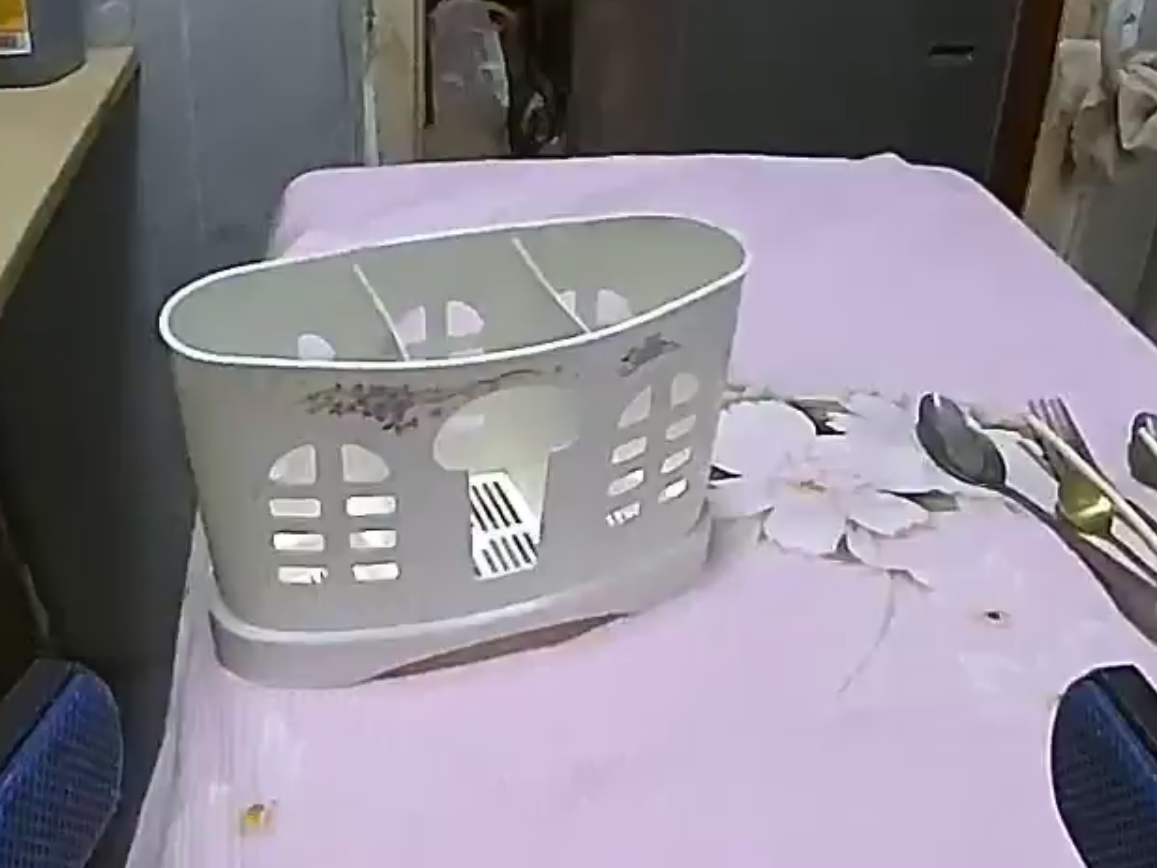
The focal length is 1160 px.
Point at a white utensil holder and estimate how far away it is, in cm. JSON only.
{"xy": [443, 443], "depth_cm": 33.3}
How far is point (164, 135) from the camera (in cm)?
97.7
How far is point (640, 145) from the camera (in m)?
1.615
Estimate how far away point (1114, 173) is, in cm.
106.5
